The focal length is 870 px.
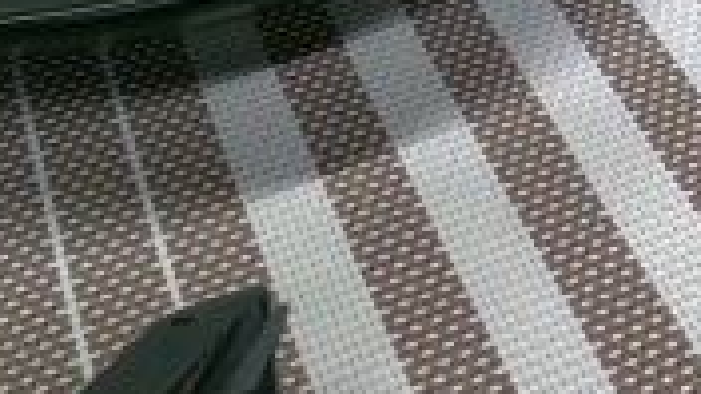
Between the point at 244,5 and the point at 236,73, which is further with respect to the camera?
the point at 236,73

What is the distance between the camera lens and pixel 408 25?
0.469ft

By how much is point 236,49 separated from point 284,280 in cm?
4.4

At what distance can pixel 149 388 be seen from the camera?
0.242 feet

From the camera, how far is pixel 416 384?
0.11 m

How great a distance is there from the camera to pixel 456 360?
0.11m

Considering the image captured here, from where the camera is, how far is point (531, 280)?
0.11 m

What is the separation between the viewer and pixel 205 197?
0.13 meters

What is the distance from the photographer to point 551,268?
113 mm

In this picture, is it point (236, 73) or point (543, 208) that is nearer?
point (543, 208)

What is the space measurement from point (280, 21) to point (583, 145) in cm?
5.4

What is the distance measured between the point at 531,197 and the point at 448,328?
0.02 m

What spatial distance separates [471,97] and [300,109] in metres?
0.03

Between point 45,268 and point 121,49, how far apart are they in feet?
0.13

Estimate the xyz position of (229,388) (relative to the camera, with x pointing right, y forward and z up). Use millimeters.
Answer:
(-10, 79, -17)

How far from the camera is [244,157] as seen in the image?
0.13 m

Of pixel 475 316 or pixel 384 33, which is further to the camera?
pixel 384 33

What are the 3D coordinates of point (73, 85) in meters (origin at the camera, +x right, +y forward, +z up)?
(-0.041, 0.146, 0.016)

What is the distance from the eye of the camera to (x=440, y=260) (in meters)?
0.12

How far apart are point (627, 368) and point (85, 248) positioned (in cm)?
7.5

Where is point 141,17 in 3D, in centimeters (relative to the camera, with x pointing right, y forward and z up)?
(-2.4, 11.2, 2.1)
